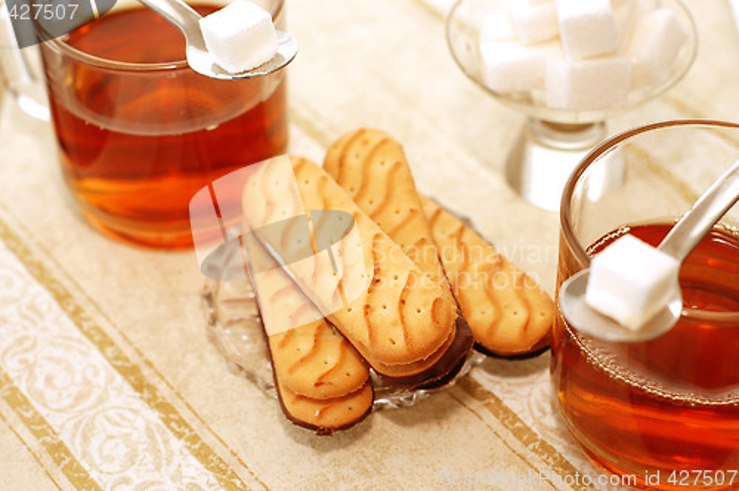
**Work out how far the ladyfinger biscuit @ column 377, row 261 is from the spot at pixel column 79, row 368.
a) 41 mm
b) 82 mm
c) 58 mm
d) 117 mm**
d)

**Guess how far the amber colored tea @ column 152, row 127 is from the lens.
a) 1536 mm
b) 907 mm
c) 535 mm**
c)

**How far away from the viewer does the glass dish @ column 250, row 334 sit?
a) 535 mm
b) 1004 mm**
a)

**For this image, determine the depth of the stack of cookies @ column 373, row 283.
a) 1001 mm
b) 244 mm
c) 495 mm**
c)

**Depth estimate for the spot at pixel column 288, row 289, please.
a) 515 mm
b) 909 mm**
a)

